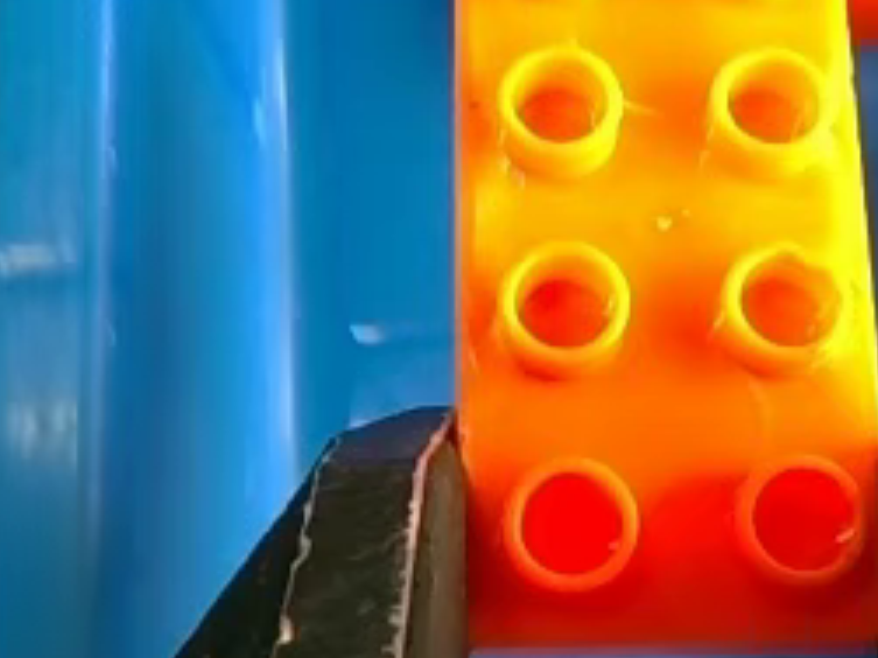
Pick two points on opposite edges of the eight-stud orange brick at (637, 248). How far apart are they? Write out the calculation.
Actual span ~ 3.0 cm
Edge pixels: (459, 255), (868, 239)
Apparent span = sqrt((868 - 459)**2 + (255 - 239)**2) = 409 px
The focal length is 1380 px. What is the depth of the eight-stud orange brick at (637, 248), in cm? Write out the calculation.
Depth = focal length * actual span / apparent span = 1380 * 3.0 / 409 = 10.1 cm
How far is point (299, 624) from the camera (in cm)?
7.0
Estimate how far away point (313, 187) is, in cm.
17.9
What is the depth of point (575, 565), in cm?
9.4
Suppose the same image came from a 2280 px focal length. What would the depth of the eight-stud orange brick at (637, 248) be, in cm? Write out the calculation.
Depth = focal length * actual span / apparent span = 2280 * 3.0 / 409 = 16.7 cm
